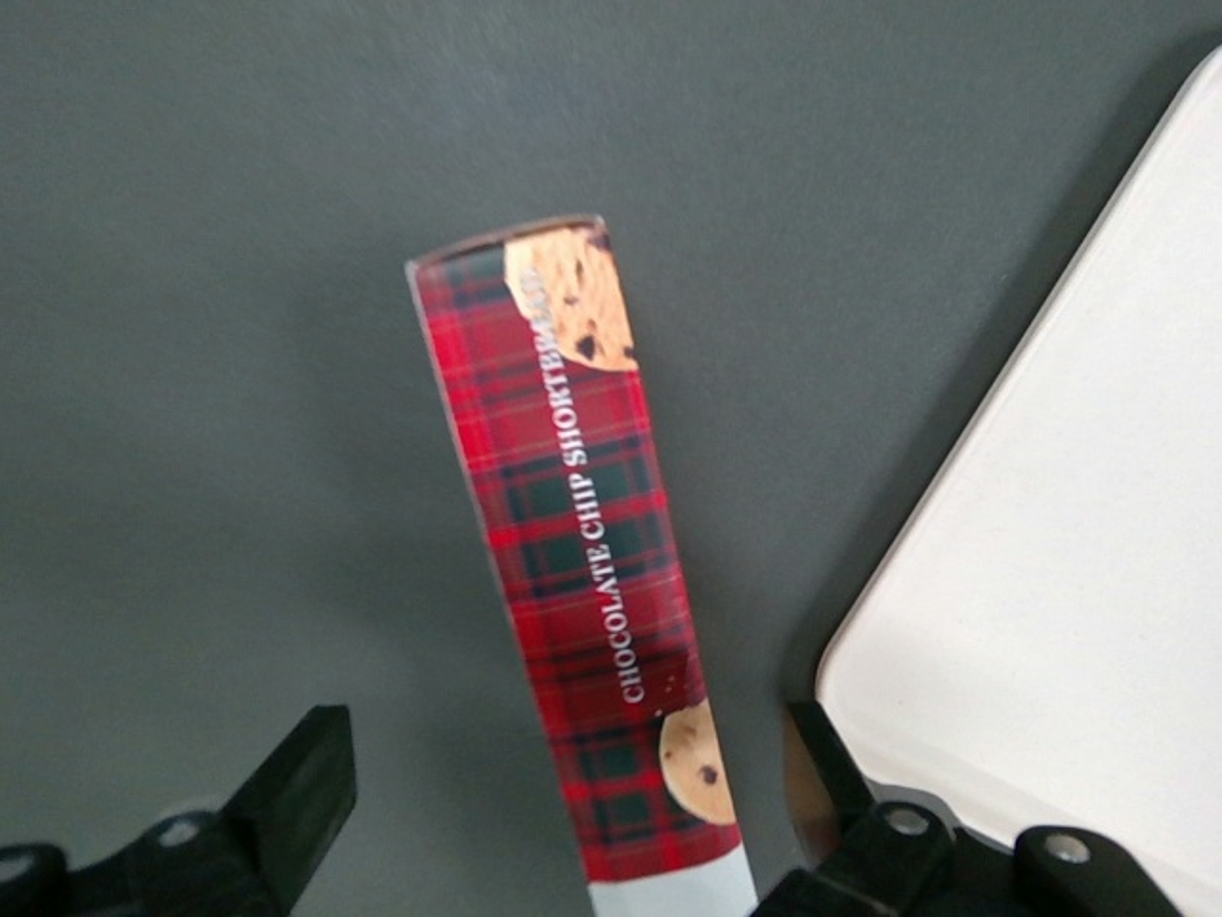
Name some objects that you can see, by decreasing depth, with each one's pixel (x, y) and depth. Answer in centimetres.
1. white plastic tray: [1039, 640], 25.6 cm
2. red plaid cookie box: [527, 329], 14.3 cm

